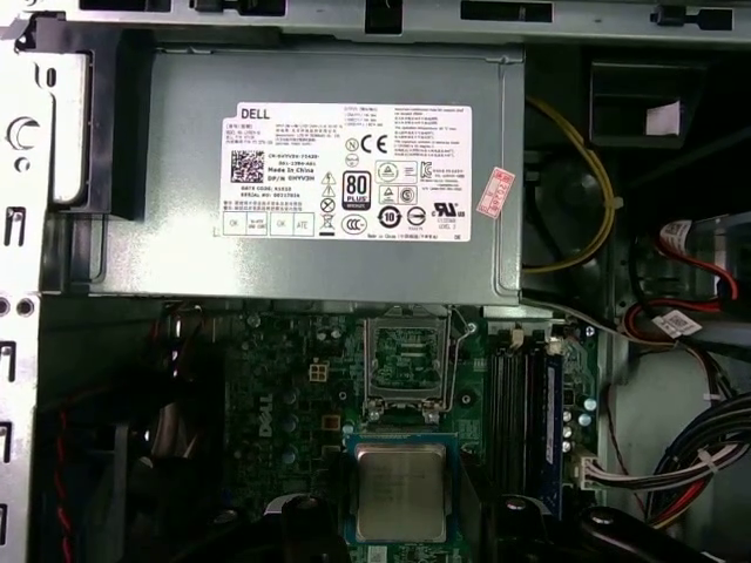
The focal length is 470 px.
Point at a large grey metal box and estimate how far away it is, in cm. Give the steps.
Position in the image: (173, 251)
Edges: (148, 167), (521, 176)
Apparent span = √((521 − 148)² + (176 − 167)²) = 373 px
Actual span ≈ 11.6 cm
Distance = focal length × actual span / apparent span = 470 × 11.6 / 373 = 14.6 cm
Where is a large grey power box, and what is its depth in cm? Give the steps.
Position in the image: (319, 173)
Edges: (148, 168), (521, 176)
Apparent span = √((521 − 148)² + (176 − 168)²) = 373 px
Actual span ≈ 11.6 cm
Distance = focal length × actual span / apparent span = 470 × 11.6 / 373 = 14.6 cm
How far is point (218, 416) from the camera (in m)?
0.23
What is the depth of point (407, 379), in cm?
28.3
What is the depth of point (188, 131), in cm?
14.4
